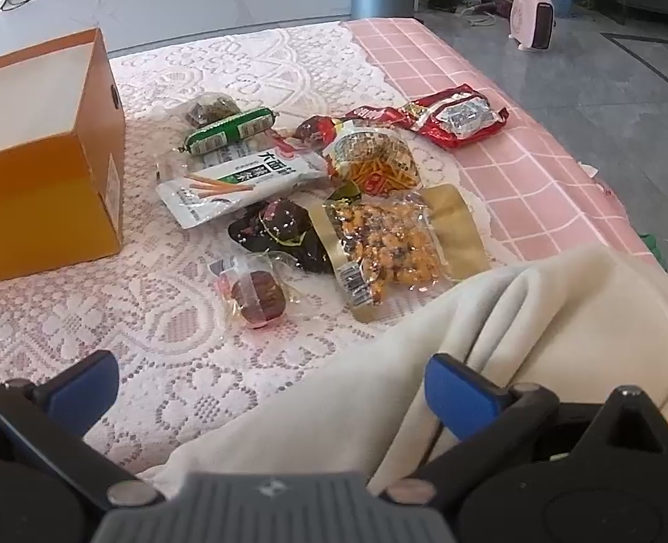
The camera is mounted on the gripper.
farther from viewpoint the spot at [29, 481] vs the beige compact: Not found
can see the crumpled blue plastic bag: No
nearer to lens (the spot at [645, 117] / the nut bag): nut bag
